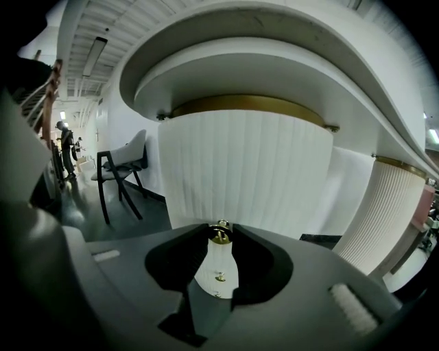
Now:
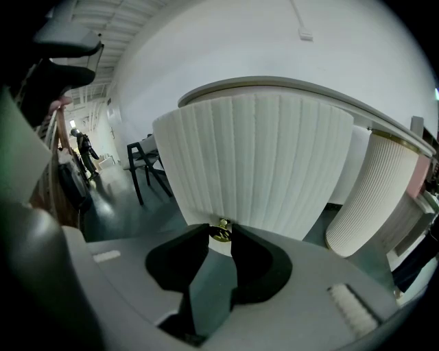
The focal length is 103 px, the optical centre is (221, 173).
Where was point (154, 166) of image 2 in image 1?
[128, 180]
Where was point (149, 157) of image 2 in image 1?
[120, 170]
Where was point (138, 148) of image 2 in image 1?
[108, 158]
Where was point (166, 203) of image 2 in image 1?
[134, 226]
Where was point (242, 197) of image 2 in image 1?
moved
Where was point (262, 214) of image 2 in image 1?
moved
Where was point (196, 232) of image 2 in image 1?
on the gripper
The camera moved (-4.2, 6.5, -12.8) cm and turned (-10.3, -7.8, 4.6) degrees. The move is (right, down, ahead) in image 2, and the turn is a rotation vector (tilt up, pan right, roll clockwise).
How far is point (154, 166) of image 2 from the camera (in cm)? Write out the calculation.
In image 1: (128, 180)
Lens distortion: too large to triangulate
Depth by eye ≈ 150.6 cm
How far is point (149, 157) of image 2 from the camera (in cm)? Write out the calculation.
In image 1: (120, 170)
Lens distortion: too large to triangulate
Depth by eye ≈ 85.7 cm
